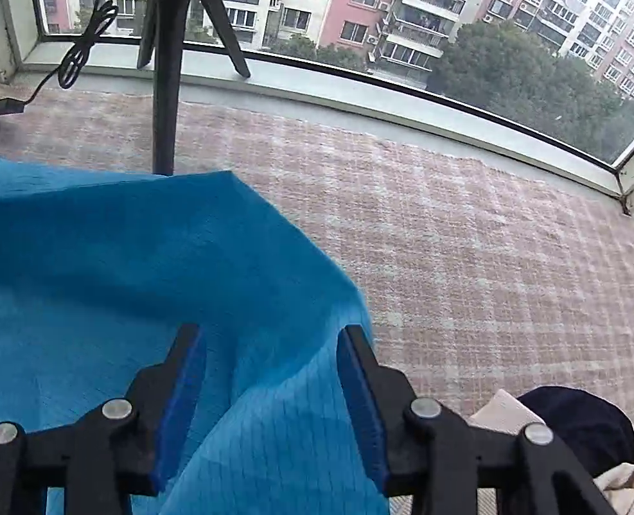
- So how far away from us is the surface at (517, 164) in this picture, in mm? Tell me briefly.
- I'd say 448 millimetres.
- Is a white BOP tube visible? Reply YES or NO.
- NO
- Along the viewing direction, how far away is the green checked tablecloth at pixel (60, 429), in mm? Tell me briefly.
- I can't see the green checked tablecloth here.
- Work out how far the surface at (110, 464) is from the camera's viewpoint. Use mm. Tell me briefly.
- It's roughly 60 millimetres from the lens.
